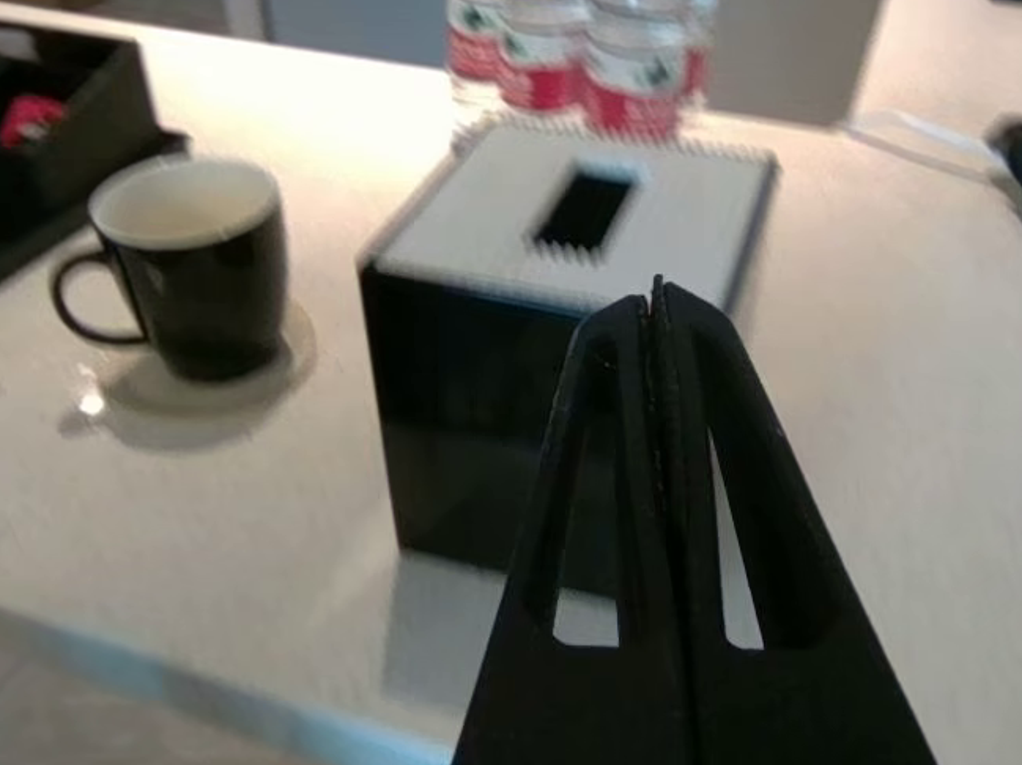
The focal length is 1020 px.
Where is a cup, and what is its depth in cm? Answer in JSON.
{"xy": [183, 213], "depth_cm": 54.3}
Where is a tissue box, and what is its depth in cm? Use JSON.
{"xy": [555, 216], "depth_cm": 39.7}
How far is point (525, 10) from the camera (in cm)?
64.3
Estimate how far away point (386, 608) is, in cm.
43.0
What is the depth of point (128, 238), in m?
0.477
